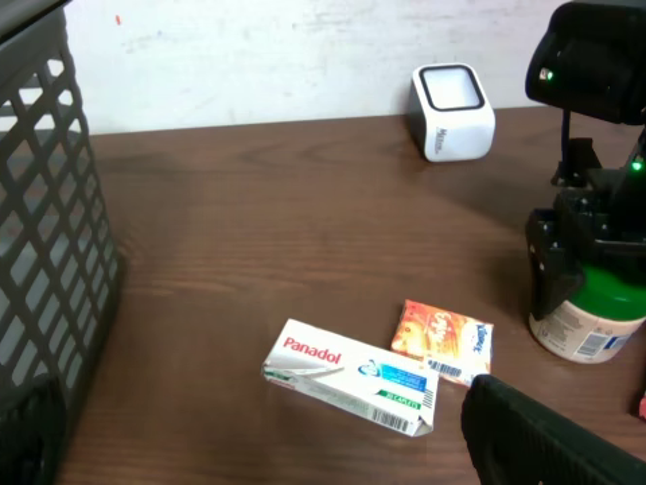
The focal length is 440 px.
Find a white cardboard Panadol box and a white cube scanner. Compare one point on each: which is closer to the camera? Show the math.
White cardboard Panadol box: pixel (365, 379), depth ≈ 33.1 cm
White cube scanner: pixel (452, 119), depth ≈ 53.2 cm
Compare the depths: 33.1 < 53.2
Closer: white cardboard Panadol box
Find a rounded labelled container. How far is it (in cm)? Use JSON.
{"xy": [584, 332], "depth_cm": 32.3}
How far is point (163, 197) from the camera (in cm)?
55.3
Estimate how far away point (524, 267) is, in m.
0.43
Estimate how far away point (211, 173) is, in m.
0.58
